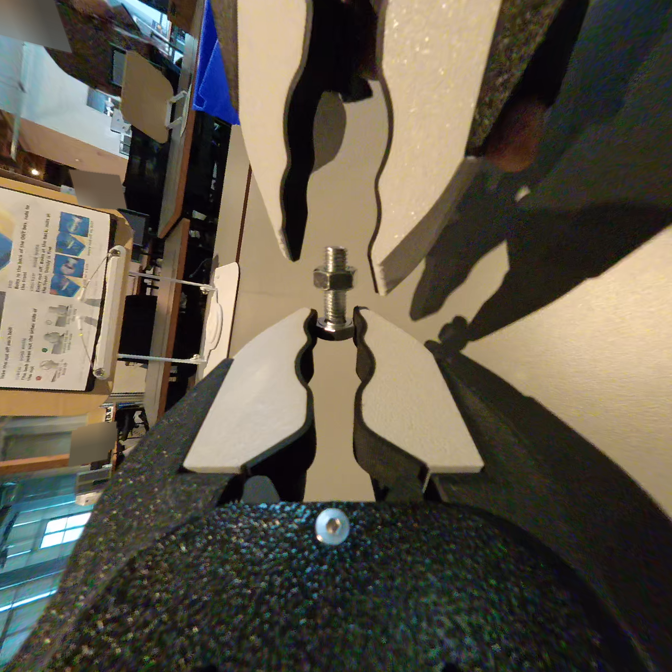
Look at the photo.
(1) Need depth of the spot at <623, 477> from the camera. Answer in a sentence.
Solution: By my estimate, the spot at <623, 477> is 10.3 centimetres from the camera.
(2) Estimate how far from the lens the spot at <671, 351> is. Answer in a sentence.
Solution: The z-distance from the camera to the spot at <671, 351> is 9.7 centimetres.
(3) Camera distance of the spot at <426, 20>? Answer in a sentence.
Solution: In camera coordinates, the spot at <426, 20> has a depth of 6.4 centimetres.
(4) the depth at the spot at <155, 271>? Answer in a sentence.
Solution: The range from the camera to the spot at <155, 271> is 385.4 centimetres.
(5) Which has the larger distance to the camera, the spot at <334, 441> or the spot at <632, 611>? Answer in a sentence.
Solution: Checking the spot at <334, 441> against the spot at <632, 611>, the farther from the camera turns out to be the spot at <334, 441>.
